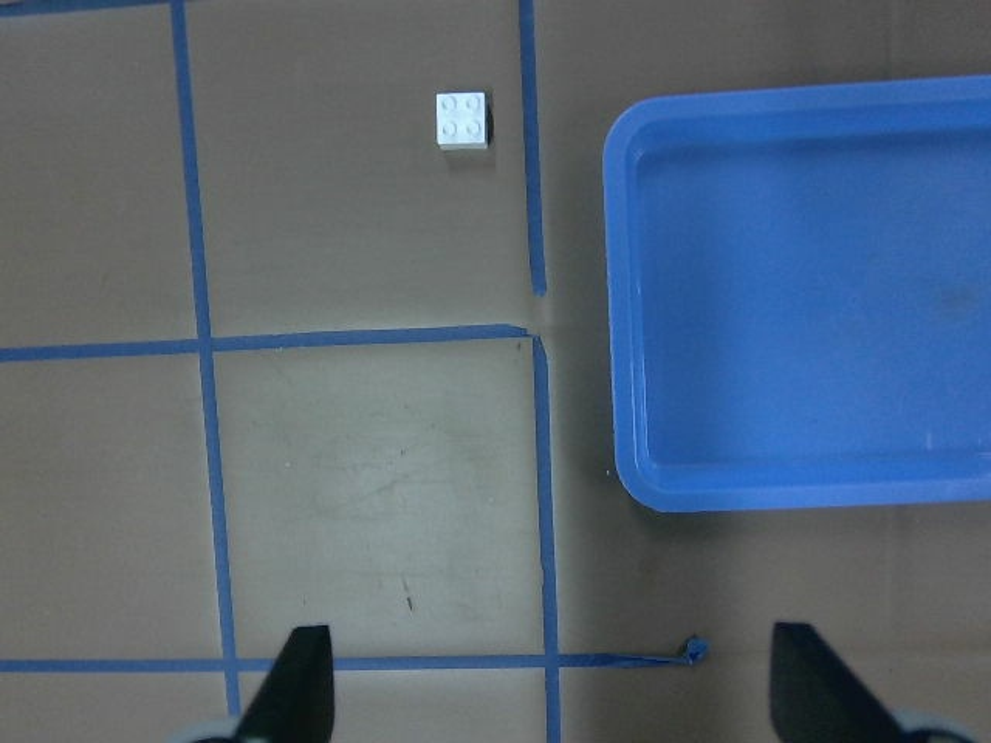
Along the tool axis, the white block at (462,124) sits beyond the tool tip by 0.347m.
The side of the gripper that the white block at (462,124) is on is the left.
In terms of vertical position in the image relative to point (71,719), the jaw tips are further up.
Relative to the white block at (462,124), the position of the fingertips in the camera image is lower.
